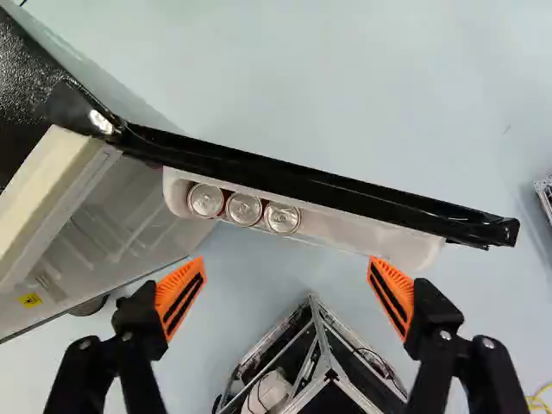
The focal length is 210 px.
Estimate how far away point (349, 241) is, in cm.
36.9
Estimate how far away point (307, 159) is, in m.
1.008
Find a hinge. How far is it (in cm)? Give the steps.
Position in the image: (78, 110)
Opposite edges: (71, 129), (94, 99)
Size in pixels = √((94 − 71)² + (129 − 99)²) = 38 px
Actual size ≈ 4.2 cm
Depth = focal length × actual size ÷ size in pixels = 210 × 4.2 ÷ 38 = 23.2 cm
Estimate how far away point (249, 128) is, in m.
1.019
